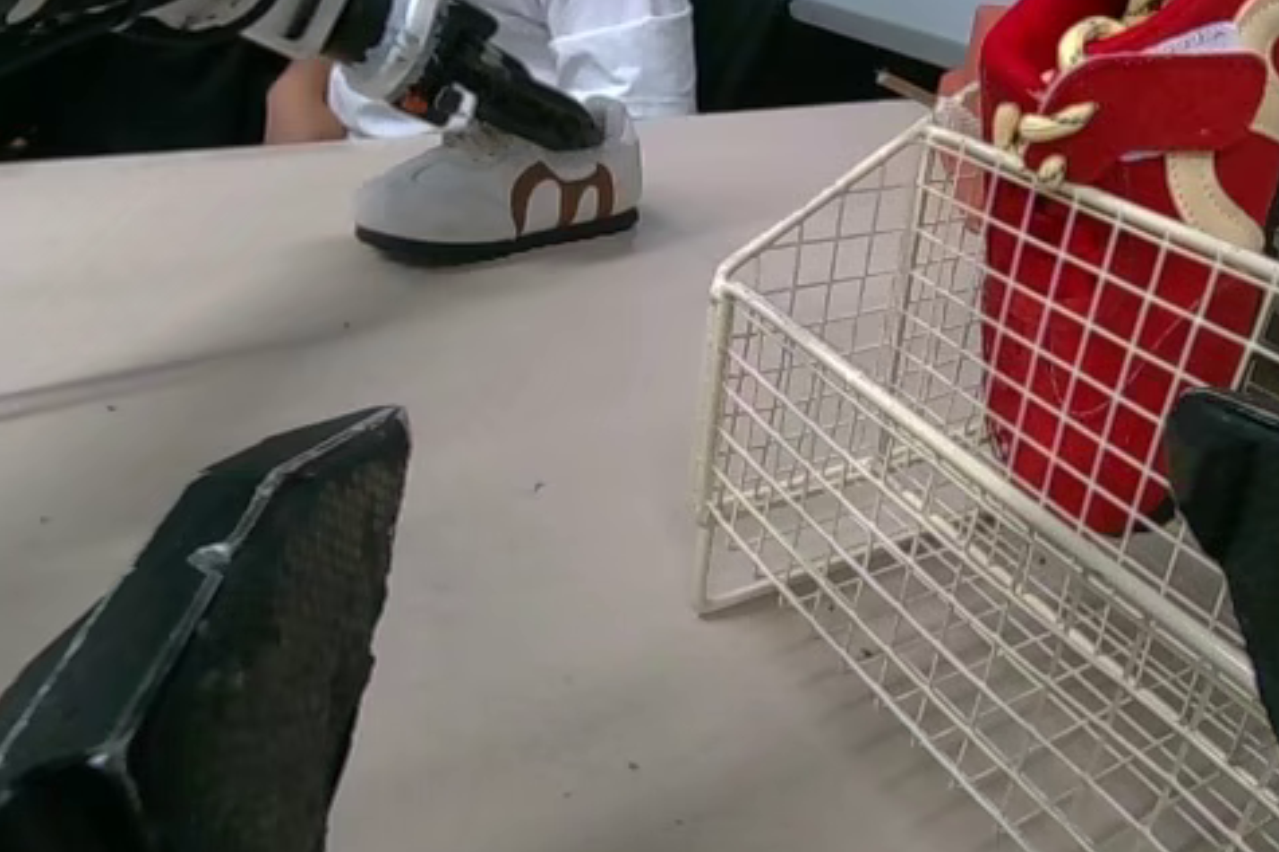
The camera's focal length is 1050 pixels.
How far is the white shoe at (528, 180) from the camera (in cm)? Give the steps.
Real span ≈ 14.6 cm
Edge pixels: (357, 215), (641, 158)
Span in the image = √((641 - 357)² + (215 - 158)²) = 290 px
Depth = focal length × real span / span in the image = 1050 × 14.6 / 290 = 52.9 cm
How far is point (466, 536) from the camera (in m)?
0.328
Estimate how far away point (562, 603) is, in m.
0.306
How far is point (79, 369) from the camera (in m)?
0.395
